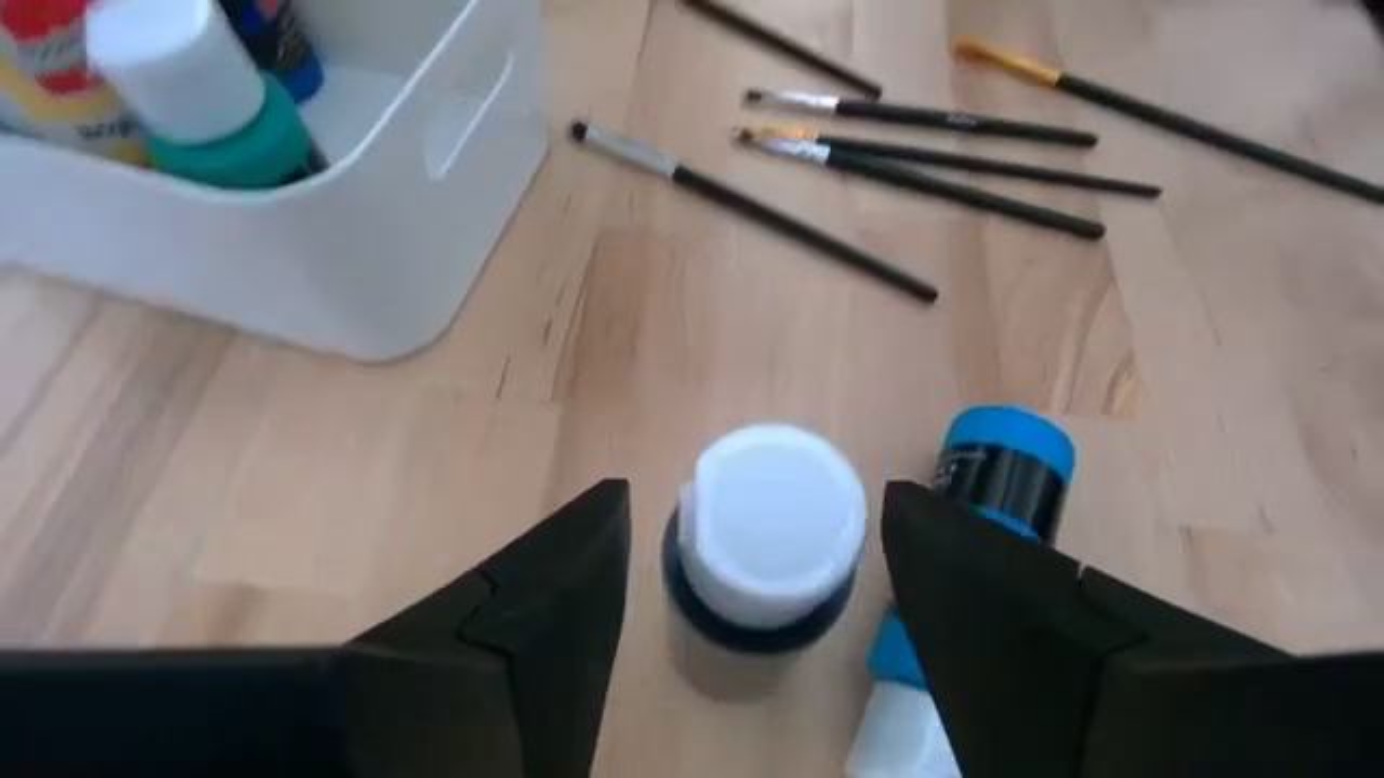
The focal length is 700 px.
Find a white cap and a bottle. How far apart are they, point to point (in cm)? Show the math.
White cap: at (165, 50), depth ≈ 13.9 cm
Bottle: at (213, 106), depth ≈ 14.9 cm
Offset in the image plane ≈ 0.7 cm
Depth offset = 14.9 - 13.9 = 1.0 cm
Distance = √(offset in the image plane² + depth offset²) = √(0.7² + 1.0²) = 1.2 cm
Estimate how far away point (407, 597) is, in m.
0.188
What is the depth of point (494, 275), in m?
0.240
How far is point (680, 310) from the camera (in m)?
0.235
